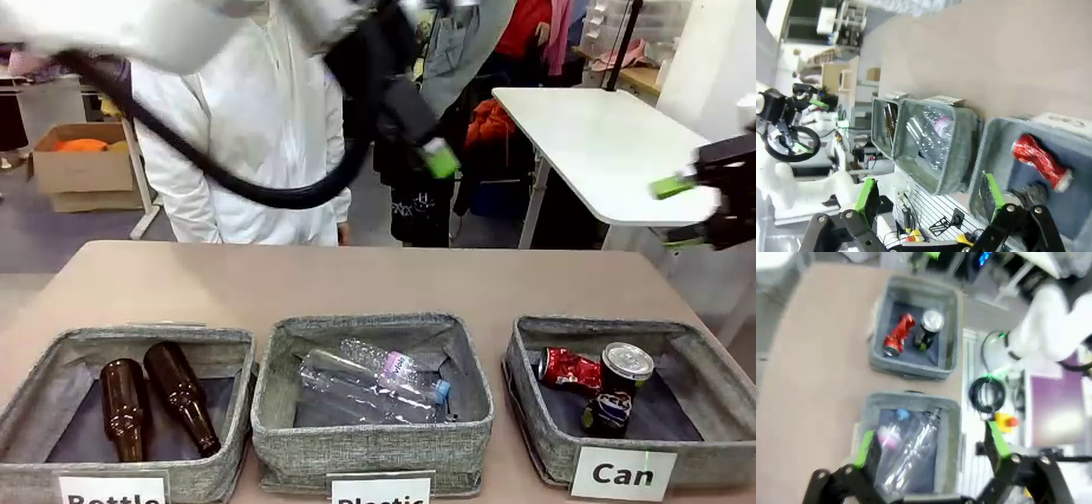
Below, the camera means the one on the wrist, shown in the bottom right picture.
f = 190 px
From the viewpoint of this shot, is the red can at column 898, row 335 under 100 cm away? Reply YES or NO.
YES
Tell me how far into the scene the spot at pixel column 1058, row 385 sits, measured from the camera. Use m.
I'd say 0.750 m.
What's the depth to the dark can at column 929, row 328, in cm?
Close to 44.3 cm.
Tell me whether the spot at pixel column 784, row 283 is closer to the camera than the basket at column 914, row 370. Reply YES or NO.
NO
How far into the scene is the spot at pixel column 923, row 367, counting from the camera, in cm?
Roughly 45.8 cm.
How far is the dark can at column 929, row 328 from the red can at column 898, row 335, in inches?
Roughly 4.2 in.
